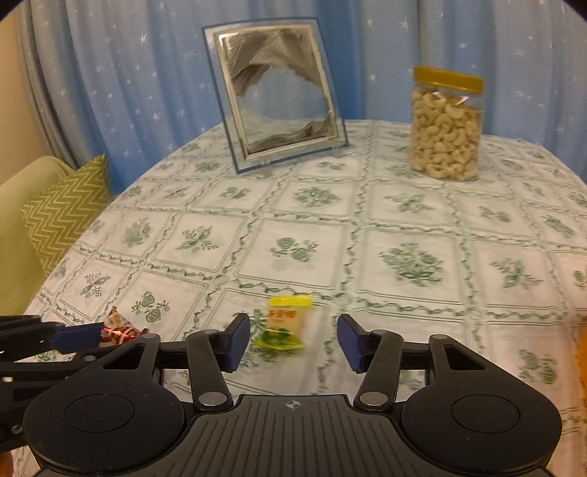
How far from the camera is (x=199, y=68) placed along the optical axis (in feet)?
1.87

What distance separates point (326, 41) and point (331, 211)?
0.50 meters

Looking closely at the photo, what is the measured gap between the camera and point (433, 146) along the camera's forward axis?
0.28 meters

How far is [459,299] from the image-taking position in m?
0.17

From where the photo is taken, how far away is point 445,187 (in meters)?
0.28

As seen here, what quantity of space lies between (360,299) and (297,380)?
7.2cm

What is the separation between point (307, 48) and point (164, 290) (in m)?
0.36

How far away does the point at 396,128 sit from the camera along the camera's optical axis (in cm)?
46.5

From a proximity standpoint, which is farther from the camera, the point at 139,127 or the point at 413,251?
the point at 139,127

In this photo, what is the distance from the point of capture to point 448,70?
0.25m

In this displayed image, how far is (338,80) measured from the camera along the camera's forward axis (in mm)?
537

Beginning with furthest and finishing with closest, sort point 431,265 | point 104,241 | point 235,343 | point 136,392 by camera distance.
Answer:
point 104,241 > point 431,265 > point 235,343 > point 136,392

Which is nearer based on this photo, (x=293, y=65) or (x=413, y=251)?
(x=413, y=251)

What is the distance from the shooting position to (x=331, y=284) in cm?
19.9

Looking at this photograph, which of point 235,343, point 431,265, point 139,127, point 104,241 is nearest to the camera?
point 235,343

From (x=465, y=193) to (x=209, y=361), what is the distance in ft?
1.02

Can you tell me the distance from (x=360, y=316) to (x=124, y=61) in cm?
98.2

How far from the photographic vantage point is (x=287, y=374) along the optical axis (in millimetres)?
152

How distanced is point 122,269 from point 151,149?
73.7 cm

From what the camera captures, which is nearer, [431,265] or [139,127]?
[431,265]

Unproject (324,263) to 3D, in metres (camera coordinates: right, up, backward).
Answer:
(0.026, -0.007, -0.217)

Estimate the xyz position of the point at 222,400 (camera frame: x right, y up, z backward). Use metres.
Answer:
(-0.016, -0.034, -0.056)

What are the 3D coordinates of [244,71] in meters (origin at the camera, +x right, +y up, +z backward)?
(-0.061, 0.233, -0.292)
